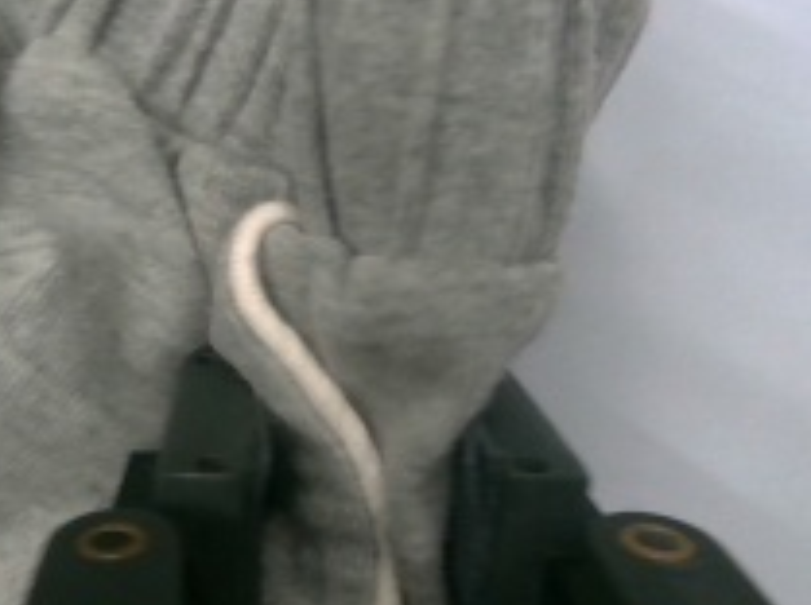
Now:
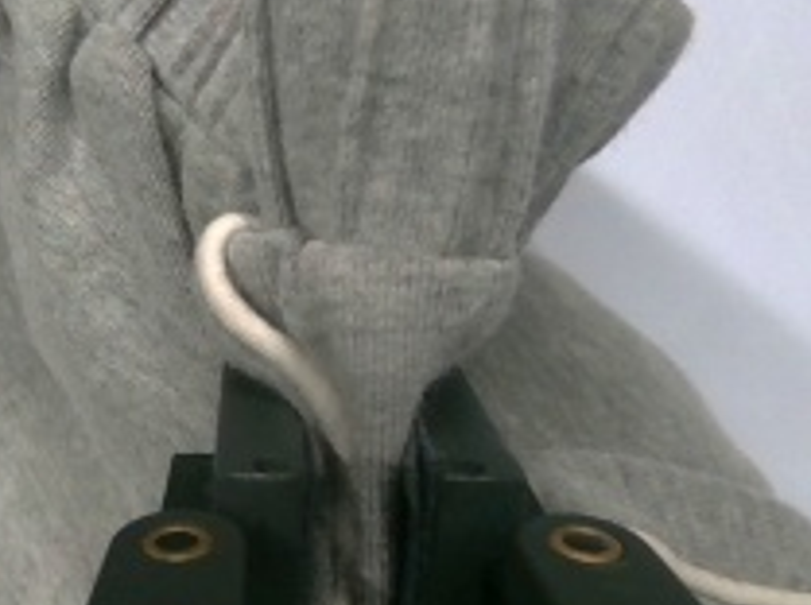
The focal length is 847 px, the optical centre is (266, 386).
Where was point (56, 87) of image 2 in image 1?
moved
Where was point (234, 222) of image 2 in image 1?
moved
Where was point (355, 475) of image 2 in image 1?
moved
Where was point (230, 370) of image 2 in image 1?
moved
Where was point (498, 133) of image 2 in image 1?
moved
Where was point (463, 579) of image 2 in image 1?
on the gripper
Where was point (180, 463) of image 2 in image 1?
on the gripper
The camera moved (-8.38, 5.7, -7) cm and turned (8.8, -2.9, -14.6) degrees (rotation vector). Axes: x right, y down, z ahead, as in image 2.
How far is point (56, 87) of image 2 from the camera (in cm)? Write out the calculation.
Same point in image 1: it moved, so can't triangulate
Depth: about 11.7 cm
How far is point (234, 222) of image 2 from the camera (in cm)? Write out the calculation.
Same point in image 1: it moved, so can't triangulate
Depth: about 9.7 cm
